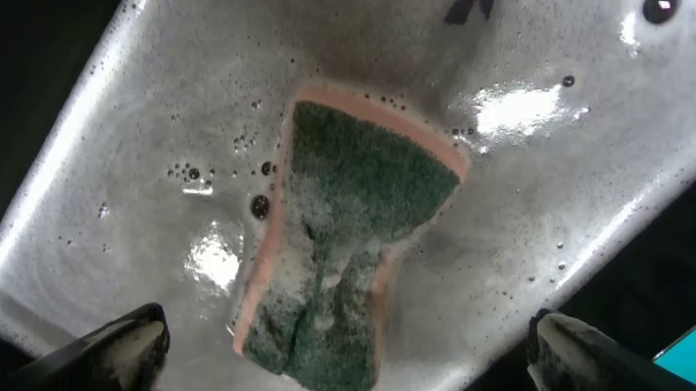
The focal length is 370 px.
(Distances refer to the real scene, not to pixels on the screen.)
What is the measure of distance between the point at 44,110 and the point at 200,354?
0.336 feet

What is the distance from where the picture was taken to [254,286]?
12.4 cm

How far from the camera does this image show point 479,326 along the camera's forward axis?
0.453 feet

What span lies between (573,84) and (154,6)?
0.426 ft

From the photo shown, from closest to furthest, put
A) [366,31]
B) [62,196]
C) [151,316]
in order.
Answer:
[151,316]
[366,31]
[62,196]

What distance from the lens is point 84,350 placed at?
6.8 centimetres

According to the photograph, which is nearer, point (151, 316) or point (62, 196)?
point (151, 316)

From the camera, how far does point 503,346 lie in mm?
139

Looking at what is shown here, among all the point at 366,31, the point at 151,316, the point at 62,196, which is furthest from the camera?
the point at 62,196

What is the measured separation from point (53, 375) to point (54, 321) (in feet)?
0.372

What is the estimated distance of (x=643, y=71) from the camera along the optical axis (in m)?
0.109

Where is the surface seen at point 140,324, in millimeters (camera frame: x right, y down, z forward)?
(-47, 29, 84)

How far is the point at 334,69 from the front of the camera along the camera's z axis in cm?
11.6

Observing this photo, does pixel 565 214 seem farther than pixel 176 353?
No

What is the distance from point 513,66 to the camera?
11.2 centimetres

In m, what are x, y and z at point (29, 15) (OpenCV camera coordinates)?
(-0.083, -0.047, 0.097)

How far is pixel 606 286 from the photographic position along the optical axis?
0.123 meters

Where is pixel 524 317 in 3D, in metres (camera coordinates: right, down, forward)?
(0.064, 0.045, 0.136)

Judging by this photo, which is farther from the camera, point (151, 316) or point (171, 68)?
point (171, 68)

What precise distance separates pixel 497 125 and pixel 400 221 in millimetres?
47

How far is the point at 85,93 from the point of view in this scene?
122 millimetres

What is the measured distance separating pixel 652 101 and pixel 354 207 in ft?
0.314

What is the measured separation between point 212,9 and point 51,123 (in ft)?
0.218
